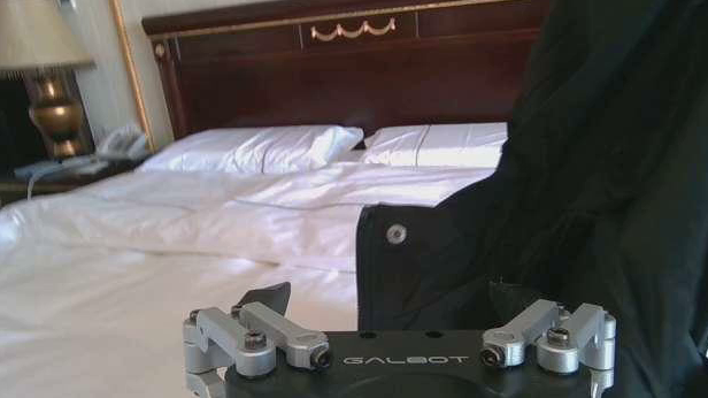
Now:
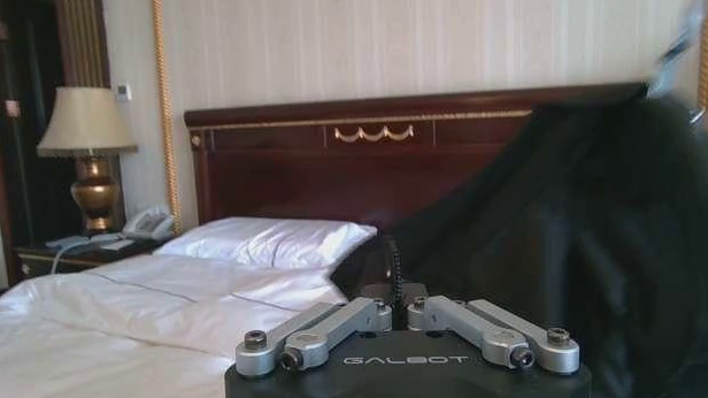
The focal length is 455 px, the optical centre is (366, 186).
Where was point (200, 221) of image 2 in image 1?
[176, 137]
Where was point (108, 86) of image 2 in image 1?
out of view
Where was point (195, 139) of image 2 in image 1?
[159, 49]
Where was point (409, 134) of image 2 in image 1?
[391, 27]
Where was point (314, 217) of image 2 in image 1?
[296, 124]
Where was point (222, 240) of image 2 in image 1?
[205, 153]
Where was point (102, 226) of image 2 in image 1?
[71, 149]
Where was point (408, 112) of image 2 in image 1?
[389, 3]
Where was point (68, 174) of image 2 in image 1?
[21, 97]
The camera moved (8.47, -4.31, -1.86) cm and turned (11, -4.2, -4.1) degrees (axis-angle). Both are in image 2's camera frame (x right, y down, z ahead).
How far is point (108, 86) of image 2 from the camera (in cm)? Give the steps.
Match in image 1: out of view, so can't triangulate
Depth by eye ≈ 249.6 cm
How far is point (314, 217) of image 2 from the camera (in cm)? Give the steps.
Match in image 1: (296, 124)
Lens distortion: small
Corrected for the turn = (296, 124) rotated by (-11, 4.2, 4.1) degrees = (332, 208)
Parallax in x = 332 - 314 = 18 px
Pixels from centre = 332 - 366 = -34 px
Depth = (focal length · move right - pixels from centre · move ahead) / parallax = (455 · 8.47 - (-34) · (-1.86)) / 18 = (3853.85 - 63.24) / 18 = 3790.61 / 18 = 210.6 cm
